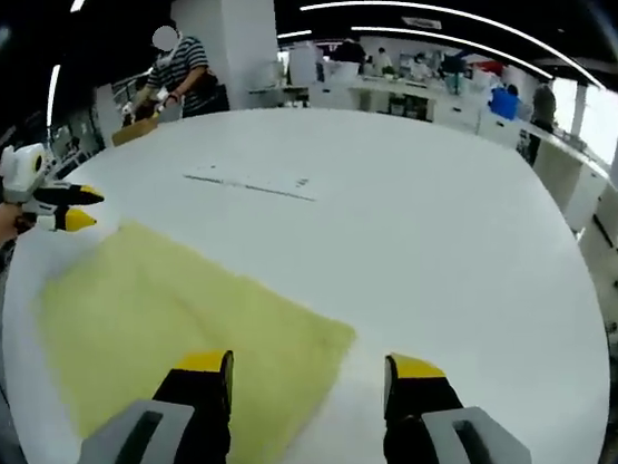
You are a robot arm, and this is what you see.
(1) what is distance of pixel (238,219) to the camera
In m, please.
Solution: 0.284 m
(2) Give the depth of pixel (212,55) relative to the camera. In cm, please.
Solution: 193.7 cm
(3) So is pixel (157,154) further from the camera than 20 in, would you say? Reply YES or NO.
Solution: YES
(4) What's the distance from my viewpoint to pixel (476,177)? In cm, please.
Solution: 35.3 cm
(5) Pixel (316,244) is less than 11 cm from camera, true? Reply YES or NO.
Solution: NO
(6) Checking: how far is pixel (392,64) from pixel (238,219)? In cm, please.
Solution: 604.9 cm
